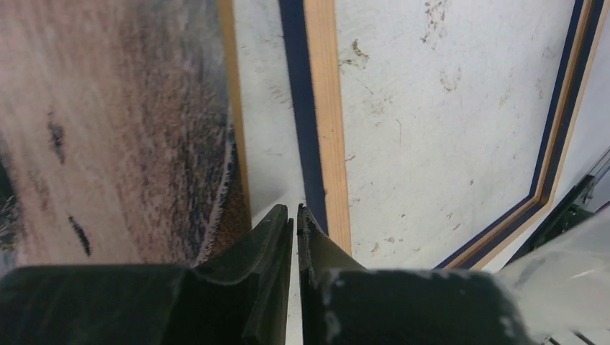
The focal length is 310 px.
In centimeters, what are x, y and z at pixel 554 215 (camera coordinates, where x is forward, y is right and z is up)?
(46.7, 38.1, -6.0)

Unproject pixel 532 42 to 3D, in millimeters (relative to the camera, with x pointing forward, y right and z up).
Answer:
(264, 197, 115)

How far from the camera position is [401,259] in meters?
0.255

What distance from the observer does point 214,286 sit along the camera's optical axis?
41mm

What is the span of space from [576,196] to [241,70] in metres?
0.581

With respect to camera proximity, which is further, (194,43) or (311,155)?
(311,155)

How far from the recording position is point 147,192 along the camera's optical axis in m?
0.121

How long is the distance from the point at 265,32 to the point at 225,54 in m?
0.025

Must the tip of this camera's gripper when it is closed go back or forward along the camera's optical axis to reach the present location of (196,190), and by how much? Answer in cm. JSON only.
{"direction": "back", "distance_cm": 1.8}

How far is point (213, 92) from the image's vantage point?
0.121 m

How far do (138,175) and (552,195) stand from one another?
1.520 ft

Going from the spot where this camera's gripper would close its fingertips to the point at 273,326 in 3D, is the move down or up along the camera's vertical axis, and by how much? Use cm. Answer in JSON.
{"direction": "down", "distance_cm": 3.1}

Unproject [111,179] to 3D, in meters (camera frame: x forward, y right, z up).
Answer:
(0.112, -0.070, -0.001)

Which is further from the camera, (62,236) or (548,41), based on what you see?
(548,41)

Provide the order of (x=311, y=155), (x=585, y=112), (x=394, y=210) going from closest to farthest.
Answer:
(x=311, y=155) < (x=394, y=210) < (x=585, y=112)

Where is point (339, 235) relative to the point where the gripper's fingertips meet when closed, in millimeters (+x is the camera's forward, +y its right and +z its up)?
(41, 27, -19)

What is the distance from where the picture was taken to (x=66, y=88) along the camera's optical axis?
0.097m

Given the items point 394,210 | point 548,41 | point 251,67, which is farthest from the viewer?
point 548,41

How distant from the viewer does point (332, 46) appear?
0.478 feet

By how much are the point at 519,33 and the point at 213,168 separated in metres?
0.266

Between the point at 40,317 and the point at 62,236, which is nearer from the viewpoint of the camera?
the point at 40,317

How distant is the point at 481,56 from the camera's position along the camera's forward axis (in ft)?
0.748

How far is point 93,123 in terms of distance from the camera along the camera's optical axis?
103mm

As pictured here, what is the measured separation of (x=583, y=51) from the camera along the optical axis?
31.0 centimetres

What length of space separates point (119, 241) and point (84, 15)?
0.079 meters

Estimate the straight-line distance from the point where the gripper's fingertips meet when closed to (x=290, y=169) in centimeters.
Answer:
2.5

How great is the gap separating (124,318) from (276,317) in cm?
8.1
